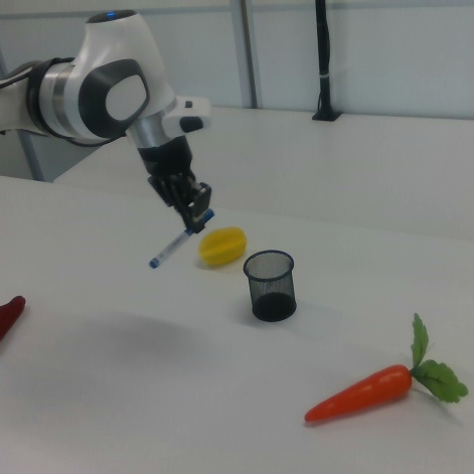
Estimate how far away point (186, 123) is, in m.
0.861
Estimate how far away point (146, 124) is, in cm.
84.9
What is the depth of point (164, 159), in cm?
89.0
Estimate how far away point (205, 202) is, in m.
0.943
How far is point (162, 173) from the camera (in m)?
0.905
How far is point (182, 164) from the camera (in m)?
0.906
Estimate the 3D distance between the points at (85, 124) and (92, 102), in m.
0.030
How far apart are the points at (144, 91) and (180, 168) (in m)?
0.146
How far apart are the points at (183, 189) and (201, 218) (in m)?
0.071
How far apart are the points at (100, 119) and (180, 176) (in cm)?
18.9
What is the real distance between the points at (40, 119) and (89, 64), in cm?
10.1
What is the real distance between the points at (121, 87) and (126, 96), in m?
0.014
